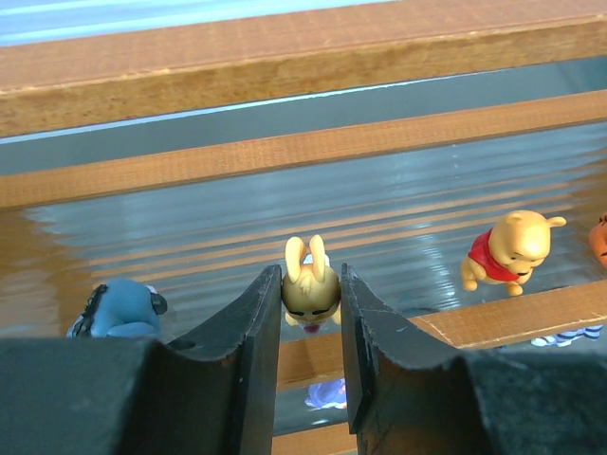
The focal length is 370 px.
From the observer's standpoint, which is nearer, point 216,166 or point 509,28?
point 509,28

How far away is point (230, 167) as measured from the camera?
224 mm

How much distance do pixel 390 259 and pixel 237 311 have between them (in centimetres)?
17.8

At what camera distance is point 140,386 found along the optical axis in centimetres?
3.5

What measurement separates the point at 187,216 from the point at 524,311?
205 mm

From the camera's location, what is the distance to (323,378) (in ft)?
0.554

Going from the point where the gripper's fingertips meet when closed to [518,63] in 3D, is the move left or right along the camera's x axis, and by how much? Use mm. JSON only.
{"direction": "right", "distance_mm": 42}

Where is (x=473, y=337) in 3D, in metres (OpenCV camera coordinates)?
(0.078, 0.052, 0.175)

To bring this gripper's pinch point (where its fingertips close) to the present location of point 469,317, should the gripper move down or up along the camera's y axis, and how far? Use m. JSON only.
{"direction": "down", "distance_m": 0.024}

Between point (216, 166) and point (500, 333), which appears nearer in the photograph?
point (500, 333)

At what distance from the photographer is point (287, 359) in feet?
0.561

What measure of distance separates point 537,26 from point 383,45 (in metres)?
0.031

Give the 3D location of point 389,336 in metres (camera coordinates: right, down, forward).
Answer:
(0.017, 0.023, 0.079)

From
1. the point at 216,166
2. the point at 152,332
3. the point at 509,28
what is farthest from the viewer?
the point at 216,166

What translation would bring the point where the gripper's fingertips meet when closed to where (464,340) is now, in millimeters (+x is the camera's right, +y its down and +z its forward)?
(73, 34, 25)

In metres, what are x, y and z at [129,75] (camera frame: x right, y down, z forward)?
(-0.031, -0.027, 0.064)

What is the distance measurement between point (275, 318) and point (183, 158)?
0.146 metres

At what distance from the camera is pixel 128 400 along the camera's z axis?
1.29 inches

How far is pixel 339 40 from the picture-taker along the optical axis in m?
0.068

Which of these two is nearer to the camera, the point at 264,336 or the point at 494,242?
the point at 264,336

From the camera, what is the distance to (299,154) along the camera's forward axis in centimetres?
22.8

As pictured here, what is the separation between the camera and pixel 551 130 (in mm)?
249

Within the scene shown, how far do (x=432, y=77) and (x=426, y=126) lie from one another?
0.566 feet

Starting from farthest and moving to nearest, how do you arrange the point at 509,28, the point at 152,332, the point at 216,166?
the point at 216,166 → the point at 152,332 → the point at 509,28

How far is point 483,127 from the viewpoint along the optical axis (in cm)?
23.7

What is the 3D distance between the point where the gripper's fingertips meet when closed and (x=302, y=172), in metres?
0.113
